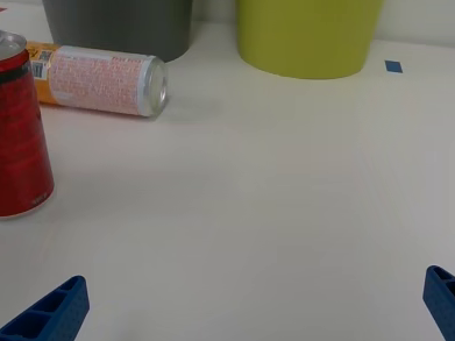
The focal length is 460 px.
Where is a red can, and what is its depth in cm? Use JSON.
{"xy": [14, 165], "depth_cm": 26.5}
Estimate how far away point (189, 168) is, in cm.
34.4
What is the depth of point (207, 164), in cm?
34.9
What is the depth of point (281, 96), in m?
0.46
